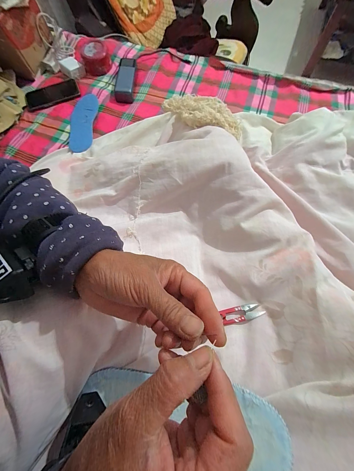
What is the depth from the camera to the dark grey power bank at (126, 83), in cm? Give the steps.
Edges: (127, 58), (123, 103)
Real span across the view ≈ 14.3 cm
Span in the image = √((127 − 123)² + (103 − 58)²) = 45 px
Focal length ≈ 190 px
Distance = focal length × real span / span in the image = 190 × 14.3 / 45 = 60.4 cm
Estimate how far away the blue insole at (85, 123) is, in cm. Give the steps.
Edges: (88, 93), (77, 153)
Real span across the view ≈ 17.4 cm
Span in the image = √((88 − 77)² + (153 − 93)²) = 61 px
Distance = focal length × real span / span in the image = 190 × 17.4 / 61 = 54.2 cm
